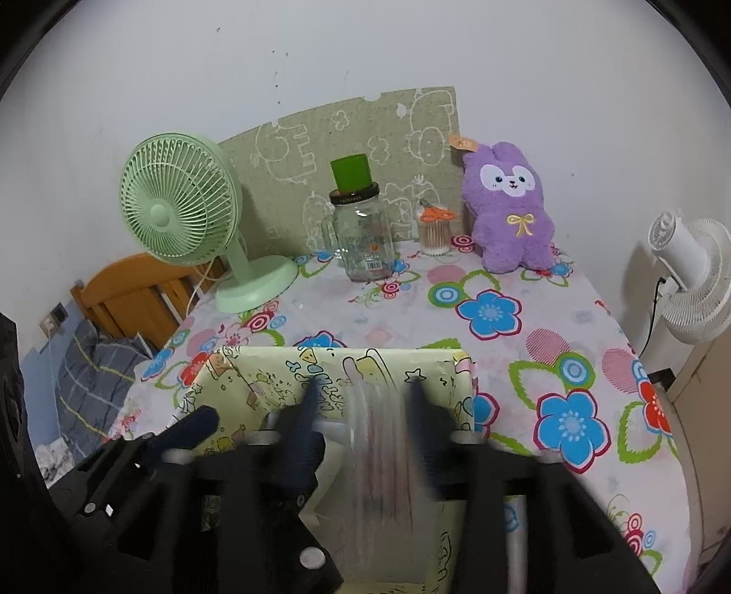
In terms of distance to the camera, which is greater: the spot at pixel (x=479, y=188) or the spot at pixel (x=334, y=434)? Looks like the spot at pixel (x=479, y=188).
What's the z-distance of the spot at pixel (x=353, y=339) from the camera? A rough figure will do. 34 cm.
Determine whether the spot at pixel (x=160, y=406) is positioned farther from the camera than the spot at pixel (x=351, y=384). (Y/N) Y
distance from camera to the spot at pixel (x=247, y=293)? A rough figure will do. Roughly 45 cm.
